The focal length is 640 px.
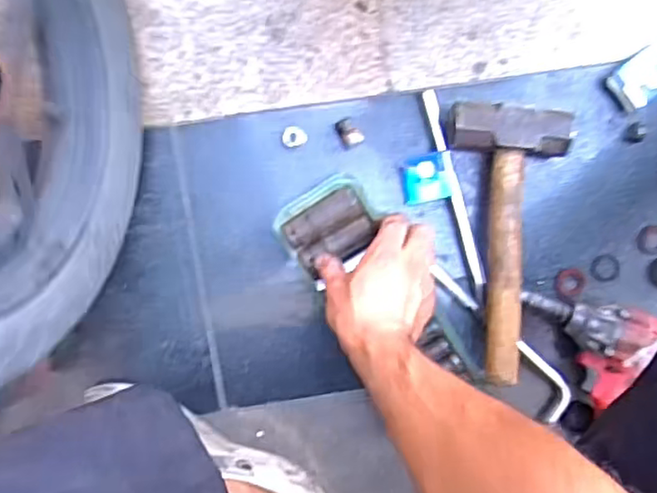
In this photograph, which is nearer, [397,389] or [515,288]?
[397,389]

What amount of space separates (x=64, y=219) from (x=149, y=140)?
0.482 feet

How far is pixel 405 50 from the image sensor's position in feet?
2.144

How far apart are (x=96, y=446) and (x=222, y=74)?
0.377 metres

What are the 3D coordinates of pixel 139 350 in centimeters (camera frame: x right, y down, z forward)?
(-19.7, 11.0, 66.8)

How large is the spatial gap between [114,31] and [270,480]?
0.440m

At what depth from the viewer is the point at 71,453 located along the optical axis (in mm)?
440

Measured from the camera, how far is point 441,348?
2.151ft

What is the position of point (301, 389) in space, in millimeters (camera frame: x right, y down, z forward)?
(-29, 153, 671)

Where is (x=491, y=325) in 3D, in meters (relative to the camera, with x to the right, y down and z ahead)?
(0.163, 0.079, 0.623)

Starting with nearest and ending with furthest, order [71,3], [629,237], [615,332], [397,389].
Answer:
[397,389]
[71,3]
[615,332]
[629,237]

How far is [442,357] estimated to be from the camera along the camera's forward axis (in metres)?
0.654

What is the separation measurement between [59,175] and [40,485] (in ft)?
0.853

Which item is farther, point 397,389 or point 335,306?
point 335,306

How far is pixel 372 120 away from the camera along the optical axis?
66.3cm

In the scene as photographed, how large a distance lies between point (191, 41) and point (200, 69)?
0.028 m

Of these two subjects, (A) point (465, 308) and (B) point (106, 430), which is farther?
(A) point (465, 308)

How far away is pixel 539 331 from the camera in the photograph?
27.59 inches

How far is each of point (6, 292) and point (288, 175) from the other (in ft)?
0.942

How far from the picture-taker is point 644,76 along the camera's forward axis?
636 mm

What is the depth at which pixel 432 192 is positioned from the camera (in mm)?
637

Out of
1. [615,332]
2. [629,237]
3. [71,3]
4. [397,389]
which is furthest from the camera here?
[629,237]

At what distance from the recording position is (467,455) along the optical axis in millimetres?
369
